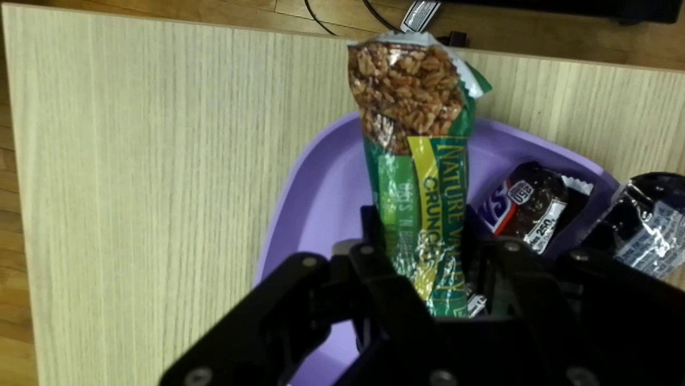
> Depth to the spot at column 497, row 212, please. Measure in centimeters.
19.8
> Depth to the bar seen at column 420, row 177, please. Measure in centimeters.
14.8
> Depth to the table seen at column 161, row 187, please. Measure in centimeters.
23.6
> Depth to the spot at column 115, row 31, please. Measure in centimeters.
21.7
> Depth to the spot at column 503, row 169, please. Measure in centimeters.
21.0
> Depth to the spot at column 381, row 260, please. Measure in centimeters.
11.9
